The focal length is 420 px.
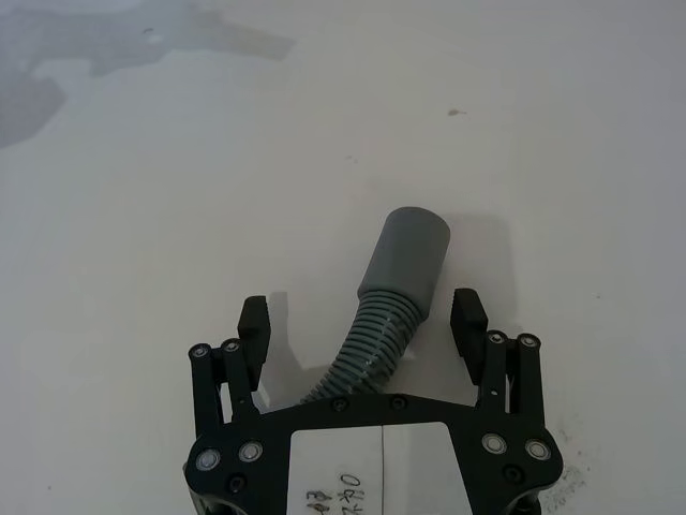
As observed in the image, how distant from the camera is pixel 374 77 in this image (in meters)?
0.26

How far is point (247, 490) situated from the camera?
0.10 meters

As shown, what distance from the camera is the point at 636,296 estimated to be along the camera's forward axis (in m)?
0.17

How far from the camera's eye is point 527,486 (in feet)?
0.32

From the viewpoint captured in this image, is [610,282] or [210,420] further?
[610,282]

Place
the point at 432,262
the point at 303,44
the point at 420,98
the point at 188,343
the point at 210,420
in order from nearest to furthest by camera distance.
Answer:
the point at 210,420 → the point at 432,262 → the point at 188,343 → the point at 420,98 → the point at 303,44

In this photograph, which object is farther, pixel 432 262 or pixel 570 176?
pixel 570 176

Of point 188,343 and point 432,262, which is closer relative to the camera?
point 432,262

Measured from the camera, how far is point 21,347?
0.21 m

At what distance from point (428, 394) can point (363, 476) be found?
0.247ft

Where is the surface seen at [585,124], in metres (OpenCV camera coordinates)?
(0.123, -0.067, 0.213)

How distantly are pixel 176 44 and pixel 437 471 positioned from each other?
1.078ft

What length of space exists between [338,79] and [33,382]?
0.762ft

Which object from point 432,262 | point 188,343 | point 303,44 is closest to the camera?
point 432,262

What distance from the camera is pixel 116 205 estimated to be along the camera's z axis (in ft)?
0.80

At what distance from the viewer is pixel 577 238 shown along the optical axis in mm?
187

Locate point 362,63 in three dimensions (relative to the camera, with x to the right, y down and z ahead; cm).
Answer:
(1.1, -12.1, 26.3)

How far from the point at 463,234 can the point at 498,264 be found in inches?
0.84

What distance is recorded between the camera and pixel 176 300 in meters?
0.21

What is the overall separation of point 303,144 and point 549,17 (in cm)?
17.0

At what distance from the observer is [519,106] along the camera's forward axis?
226mm

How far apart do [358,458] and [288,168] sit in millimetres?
167

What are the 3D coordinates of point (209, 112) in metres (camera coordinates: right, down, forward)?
(-0.086, -0.092, 0.267)
